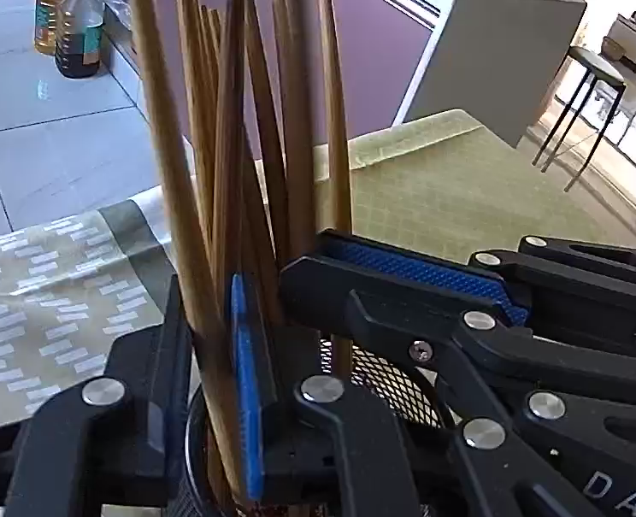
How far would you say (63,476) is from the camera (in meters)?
0.061

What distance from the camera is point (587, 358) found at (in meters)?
0.097

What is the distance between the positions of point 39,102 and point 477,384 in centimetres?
166.6

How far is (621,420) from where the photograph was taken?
0.081m

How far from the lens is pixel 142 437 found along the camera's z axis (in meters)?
0.076

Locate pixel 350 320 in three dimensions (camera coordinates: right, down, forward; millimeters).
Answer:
(8, 15, 123)

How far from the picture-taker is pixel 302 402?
0.083 metres

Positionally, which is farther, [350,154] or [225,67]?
[350,154]

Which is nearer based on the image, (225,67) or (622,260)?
(225,67)

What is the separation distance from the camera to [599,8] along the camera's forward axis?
14.699 ft

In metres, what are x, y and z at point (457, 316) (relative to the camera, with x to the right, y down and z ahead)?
(0.031, 0.014, 0.114)

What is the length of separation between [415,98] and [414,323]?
0.702 meters

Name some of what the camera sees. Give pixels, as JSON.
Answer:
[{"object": "pale chopstick", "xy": [163, 80]}]

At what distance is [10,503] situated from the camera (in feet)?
0.178

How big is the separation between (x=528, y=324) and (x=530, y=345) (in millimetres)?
40

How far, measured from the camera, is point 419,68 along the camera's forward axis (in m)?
0.727

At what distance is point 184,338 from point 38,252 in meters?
0.213

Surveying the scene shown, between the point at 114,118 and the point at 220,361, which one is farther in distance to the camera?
the point at 114,118
